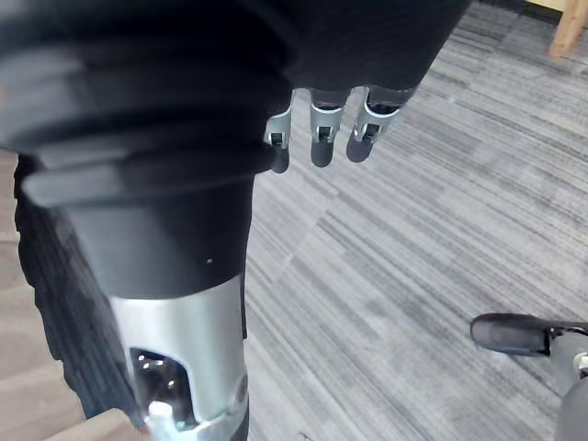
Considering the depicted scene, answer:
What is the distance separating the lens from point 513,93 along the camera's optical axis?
0.552 meters

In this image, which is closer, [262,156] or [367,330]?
[262,156]

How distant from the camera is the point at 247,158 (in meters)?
0.058

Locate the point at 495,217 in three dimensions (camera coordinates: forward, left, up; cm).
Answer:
(53.9, -40.6, 2.8)

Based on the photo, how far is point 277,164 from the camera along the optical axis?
17.0 cm

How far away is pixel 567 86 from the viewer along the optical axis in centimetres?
50.9

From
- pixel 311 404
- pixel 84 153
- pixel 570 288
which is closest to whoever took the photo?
pixel 84 153

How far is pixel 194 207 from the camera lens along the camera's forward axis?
0.055 metres

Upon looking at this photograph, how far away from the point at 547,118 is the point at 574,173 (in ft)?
0.382

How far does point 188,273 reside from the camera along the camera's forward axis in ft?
0.196

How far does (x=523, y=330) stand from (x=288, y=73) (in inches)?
22.58

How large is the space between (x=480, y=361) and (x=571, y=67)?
581 millimetres

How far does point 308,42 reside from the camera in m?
0.062

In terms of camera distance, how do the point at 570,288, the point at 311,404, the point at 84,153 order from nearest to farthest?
the point at 84,153 → the point at 570,288 → the point at 311,404

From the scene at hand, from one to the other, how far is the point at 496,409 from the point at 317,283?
0.410 meters

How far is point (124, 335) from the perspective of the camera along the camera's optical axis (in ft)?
0.212

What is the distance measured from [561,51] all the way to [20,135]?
78.8 centimetres

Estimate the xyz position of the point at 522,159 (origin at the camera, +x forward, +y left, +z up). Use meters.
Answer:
(0.531, -0.452, 0.139)

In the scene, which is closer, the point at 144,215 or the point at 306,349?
the point at 144,215

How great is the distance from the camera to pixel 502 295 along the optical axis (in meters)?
0.516

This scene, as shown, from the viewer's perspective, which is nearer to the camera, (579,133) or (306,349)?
(579,133)

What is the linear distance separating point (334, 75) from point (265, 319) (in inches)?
29.55

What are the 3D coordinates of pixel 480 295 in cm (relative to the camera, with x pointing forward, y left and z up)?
(53.3, -37.1, -12.2)
